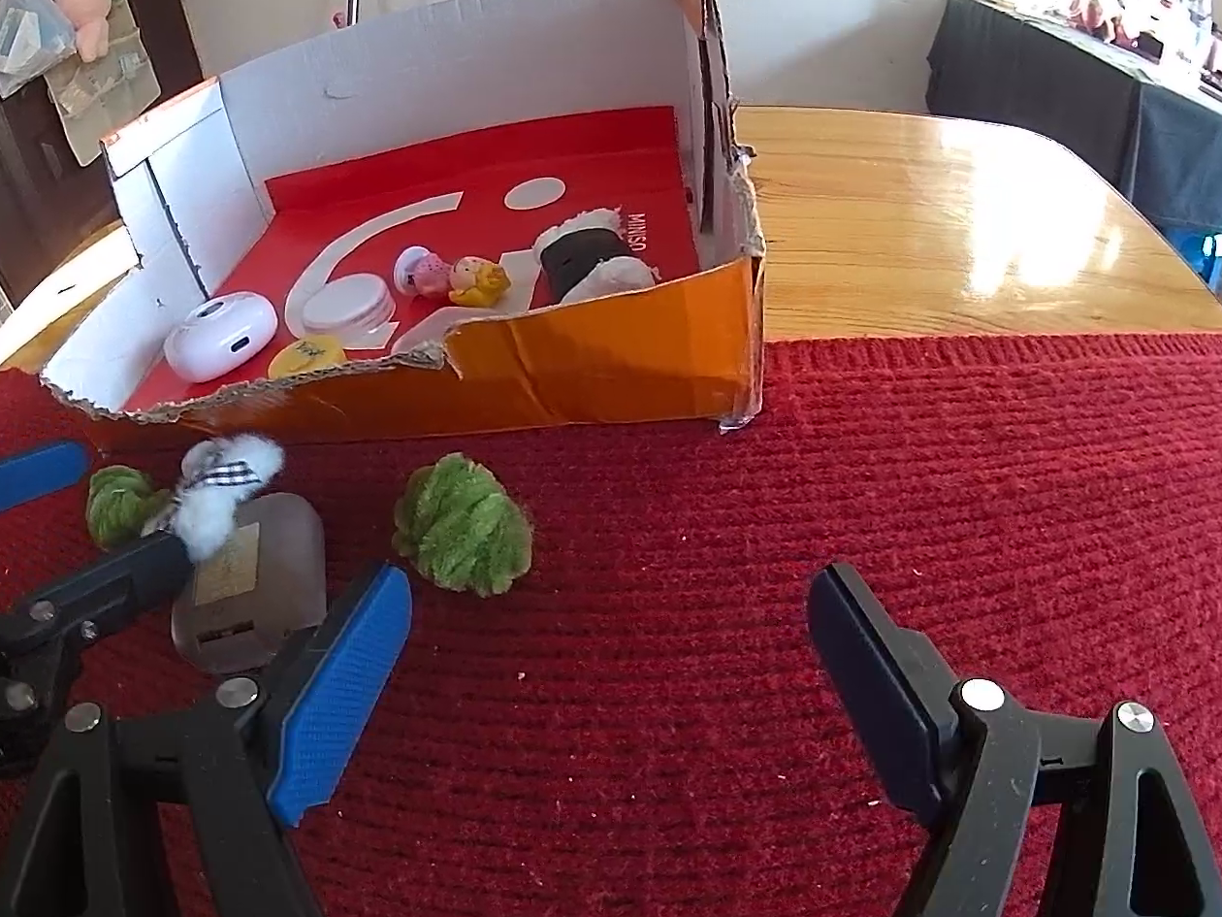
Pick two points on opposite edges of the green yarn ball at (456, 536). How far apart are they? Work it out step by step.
Physical span ≈ 2.8 cm
Opposite edges: (420, 573), (504, 489)
Span in the image = sqrt((504 - 420)^2 + (573 - 489)^2) = 119 px
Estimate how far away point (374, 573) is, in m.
0.103
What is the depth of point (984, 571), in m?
0.126
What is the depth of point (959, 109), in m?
0.938
